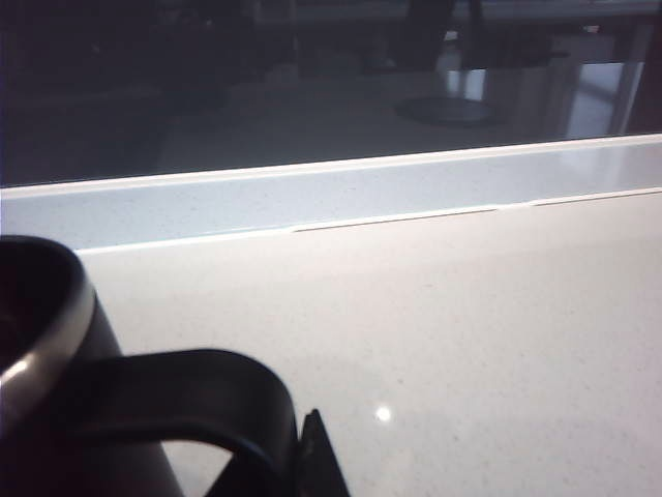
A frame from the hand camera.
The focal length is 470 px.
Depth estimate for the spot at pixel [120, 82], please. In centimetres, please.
about 35.9 centimetres
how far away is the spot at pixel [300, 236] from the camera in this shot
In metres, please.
about 0.410 metres
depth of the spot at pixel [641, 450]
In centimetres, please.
about 21.7 centimetres
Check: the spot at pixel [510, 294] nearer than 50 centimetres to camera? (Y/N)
Y
